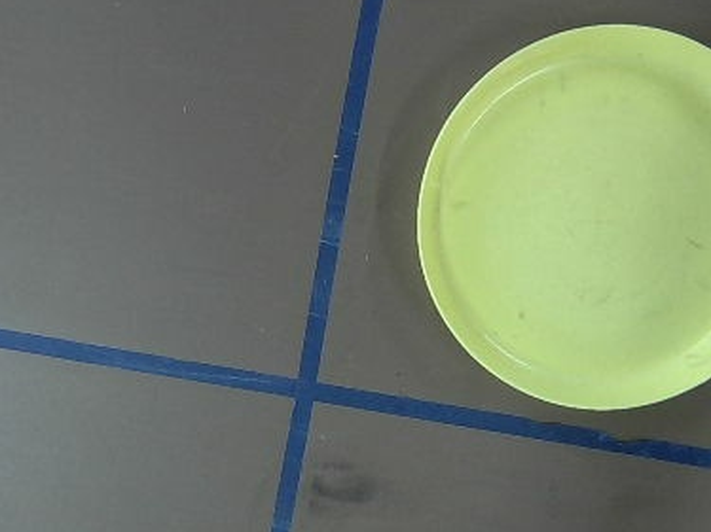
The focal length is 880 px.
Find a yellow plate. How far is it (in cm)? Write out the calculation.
Location: (611, 197)
Endpoints: (609, 25), (609, 407)
Size in pixels = 407 - 25 = 382 px
Physical size ~ 18.4 cm
Depth = focal length * physical size / size in pixels = 880 * 18.4 / 382 = 42.4 cm
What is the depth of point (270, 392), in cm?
44.9
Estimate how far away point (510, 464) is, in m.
0.450
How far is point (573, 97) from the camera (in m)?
0.427
